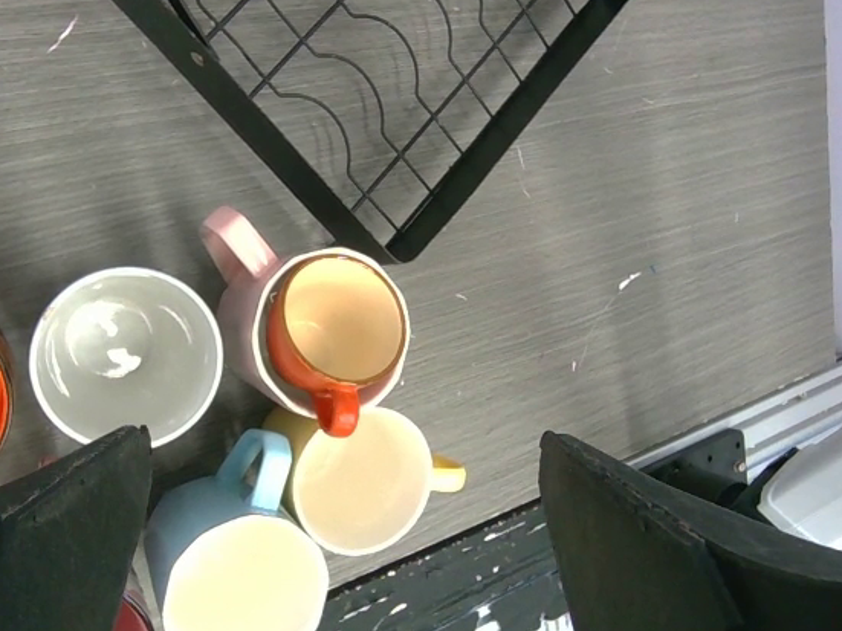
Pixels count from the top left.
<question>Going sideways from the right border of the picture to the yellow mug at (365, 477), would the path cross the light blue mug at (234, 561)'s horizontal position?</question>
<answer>No</answer>
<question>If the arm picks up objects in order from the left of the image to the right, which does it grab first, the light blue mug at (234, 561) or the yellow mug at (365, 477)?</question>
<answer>The light blue mug</answer>
